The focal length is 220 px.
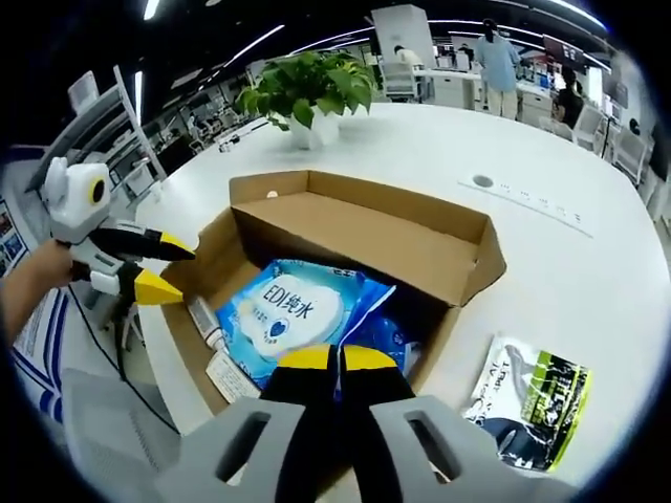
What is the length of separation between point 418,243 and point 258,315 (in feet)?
0.544

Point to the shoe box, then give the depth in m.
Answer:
(346, 225), 0.237 m

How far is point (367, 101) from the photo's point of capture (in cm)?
47.3

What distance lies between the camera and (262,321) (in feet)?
0.555

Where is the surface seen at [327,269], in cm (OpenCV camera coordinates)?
(-0.7, 1.7, 17.5)

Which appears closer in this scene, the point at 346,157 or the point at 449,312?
the point at 449,312

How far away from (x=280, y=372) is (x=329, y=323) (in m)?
0.064

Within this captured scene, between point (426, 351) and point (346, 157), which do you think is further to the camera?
point (346, 157)

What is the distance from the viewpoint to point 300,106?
0.418m

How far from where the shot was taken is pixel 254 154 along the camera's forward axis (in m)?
0.731

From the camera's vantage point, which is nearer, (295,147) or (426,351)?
(426,351)

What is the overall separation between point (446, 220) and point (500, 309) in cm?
12.6

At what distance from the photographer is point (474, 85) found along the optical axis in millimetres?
1894

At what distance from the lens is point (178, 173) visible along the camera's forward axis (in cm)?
106.4

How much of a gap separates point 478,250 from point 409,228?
0.086 meters

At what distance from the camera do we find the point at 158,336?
0.261m

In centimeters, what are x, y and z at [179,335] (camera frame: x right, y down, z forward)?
(-15.5, 8.7, 16.5)

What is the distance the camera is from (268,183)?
32.1cm
